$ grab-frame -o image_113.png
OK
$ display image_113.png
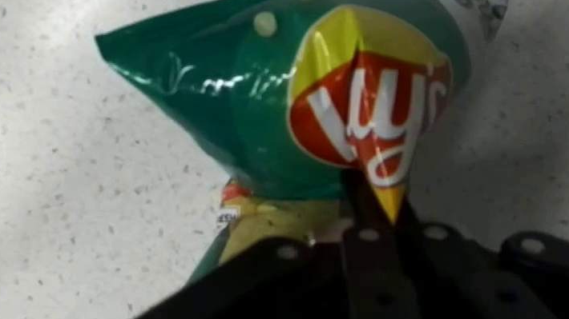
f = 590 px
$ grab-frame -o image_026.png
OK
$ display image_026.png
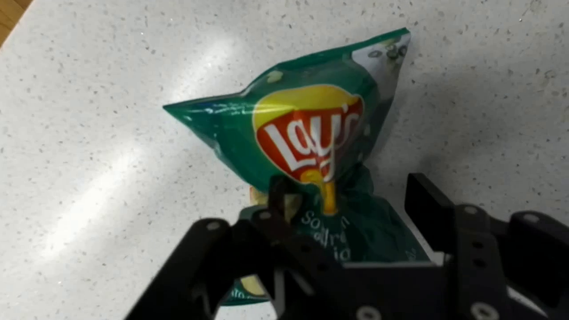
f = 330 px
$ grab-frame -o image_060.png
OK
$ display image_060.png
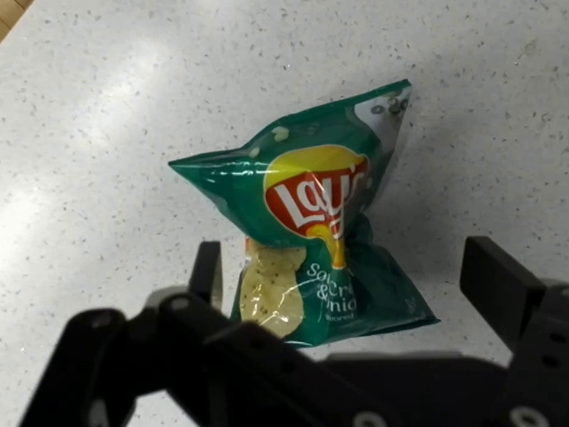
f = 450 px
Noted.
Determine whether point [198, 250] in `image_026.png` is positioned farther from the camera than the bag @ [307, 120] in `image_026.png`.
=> No
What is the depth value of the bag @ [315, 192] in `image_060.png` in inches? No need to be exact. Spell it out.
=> Eight inches
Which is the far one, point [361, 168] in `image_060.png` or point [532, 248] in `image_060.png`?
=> Point [532, 248] in `image_060.png`
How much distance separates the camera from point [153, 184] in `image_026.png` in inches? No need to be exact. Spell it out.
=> Nine inches
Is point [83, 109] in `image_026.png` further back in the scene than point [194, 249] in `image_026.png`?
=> Yes
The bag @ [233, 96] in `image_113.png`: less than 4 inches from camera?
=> No
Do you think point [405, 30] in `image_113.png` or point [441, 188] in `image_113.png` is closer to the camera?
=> Point [405, 30] in `image_113.png`
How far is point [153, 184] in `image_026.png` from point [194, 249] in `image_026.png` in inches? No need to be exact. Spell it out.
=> Six inches
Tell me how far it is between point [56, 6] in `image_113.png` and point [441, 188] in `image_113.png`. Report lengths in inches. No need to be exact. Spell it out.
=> Six inches
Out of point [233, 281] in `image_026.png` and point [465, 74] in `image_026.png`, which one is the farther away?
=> Point [465, 74] in `image_026.png`
